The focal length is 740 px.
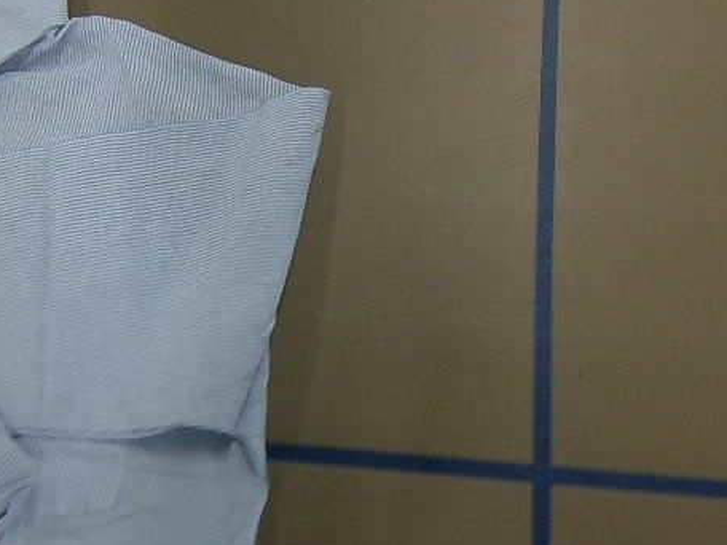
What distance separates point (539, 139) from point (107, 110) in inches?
10.98

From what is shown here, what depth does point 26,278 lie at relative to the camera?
1.470 ft

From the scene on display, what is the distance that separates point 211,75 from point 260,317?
17.2cm

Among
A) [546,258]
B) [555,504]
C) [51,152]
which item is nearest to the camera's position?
[555,504]

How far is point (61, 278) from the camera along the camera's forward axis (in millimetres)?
448

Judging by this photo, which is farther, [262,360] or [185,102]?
[185,102]

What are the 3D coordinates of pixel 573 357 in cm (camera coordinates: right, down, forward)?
(12.0, 4.9, 42.5)

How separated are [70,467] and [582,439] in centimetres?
28.9

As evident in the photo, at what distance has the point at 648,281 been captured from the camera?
434 mm

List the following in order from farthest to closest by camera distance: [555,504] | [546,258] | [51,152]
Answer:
1. [51,152]
2. [546,258]
3. [555,504]

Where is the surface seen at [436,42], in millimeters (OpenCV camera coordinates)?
(47, -151, 480)

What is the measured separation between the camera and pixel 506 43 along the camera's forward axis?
478 millimetres

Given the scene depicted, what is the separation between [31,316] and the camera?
0.44 meters

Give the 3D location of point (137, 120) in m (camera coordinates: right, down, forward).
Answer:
(-0.146, -0.099, 0.474)

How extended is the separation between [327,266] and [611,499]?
205 mm

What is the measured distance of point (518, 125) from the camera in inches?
18.22

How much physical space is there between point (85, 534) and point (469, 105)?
13.40 inches

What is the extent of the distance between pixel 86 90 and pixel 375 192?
20.6 cm

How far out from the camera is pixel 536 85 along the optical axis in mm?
469

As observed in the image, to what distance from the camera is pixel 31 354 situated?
0.43 meters

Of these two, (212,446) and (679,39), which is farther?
(679,39)

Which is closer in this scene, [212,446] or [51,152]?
[212,446]

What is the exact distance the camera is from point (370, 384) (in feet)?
1.40
